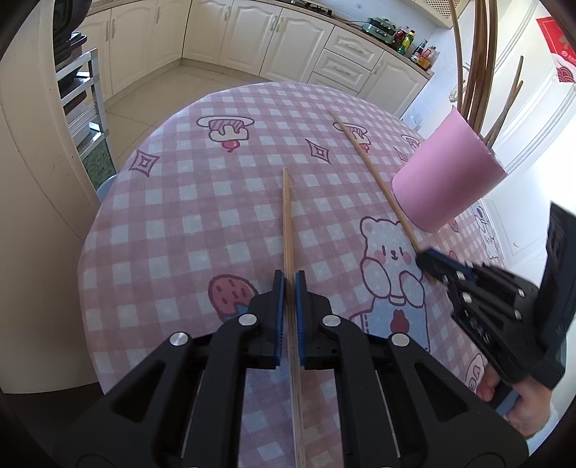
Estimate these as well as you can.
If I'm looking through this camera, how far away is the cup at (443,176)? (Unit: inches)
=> 6.3 inches
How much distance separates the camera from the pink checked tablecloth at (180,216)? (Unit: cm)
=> 12.6 centimeters
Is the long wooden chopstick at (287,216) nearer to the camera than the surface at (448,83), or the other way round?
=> The long wooden chopstick at (287,216)
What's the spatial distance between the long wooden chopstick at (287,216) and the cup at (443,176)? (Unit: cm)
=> 14.1 centimeters
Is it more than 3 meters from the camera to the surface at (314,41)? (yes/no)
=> No
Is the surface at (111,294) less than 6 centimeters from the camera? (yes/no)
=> No
